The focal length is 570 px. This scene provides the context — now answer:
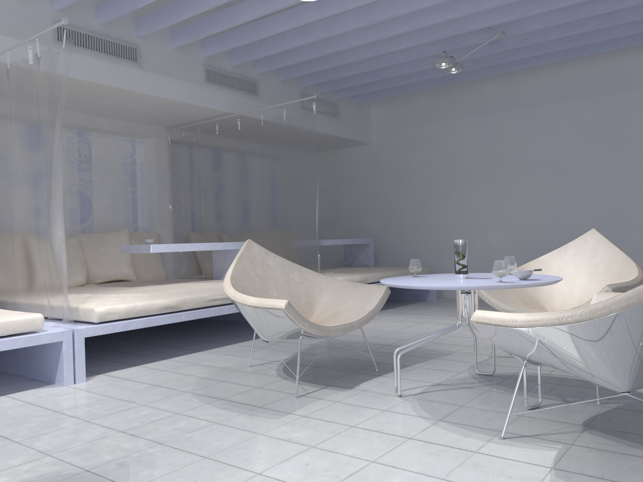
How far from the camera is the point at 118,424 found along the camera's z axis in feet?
7.69

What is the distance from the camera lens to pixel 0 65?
152 inches

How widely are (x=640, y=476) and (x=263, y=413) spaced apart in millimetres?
1413

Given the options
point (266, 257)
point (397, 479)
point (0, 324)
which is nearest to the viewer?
point (397, 479)

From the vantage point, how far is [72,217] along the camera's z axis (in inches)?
212

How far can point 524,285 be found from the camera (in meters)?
2.28

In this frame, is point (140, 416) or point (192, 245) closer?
point (140, 416)

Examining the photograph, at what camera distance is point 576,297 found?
3.42 metres

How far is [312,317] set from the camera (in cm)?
328

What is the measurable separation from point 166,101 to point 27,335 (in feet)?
8.78

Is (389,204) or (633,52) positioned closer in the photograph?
(633,52)

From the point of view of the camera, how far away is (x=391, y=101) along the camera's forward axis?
730cm

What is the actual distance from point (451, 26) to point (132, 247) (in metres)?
3.25

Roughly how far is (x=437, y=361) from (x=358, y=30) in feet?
10.0

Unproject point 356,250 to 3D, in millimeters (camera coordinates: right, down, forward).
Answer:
(444, 116, 7102)

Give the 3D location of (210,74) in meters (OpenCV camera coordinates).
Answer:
(-1.02, -1.54, 5.22)

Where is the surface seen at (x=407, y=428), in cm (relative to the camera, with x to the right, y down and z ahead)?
(33, 72, 218)

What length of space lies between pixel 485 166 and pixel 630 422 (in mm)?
4723

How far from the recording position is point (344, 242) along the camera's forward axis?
21.4ft

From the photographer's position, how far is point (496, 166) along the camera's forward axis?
6491 millimetres

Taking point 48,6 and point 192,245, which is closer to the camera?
point 48,6

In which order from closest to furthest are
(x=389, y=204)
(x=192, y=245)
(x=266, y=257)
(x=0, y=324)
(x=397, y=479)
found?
(x=397, y=479), (x=0, y=324), (x=266, y=257), (x=192, y=245), (x=389, y=204)

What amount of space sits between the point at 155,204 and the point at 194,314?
2.57 m
